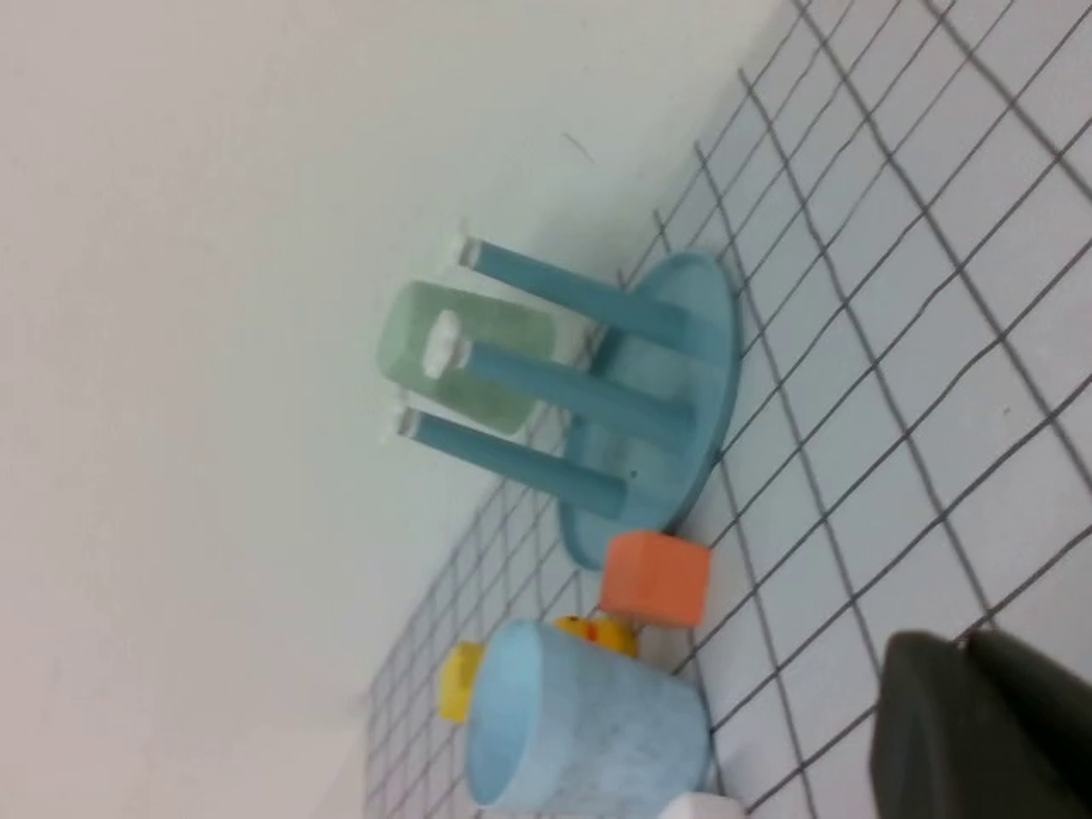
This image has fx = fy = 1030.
- width of the orange cube?
- 0.043 metres
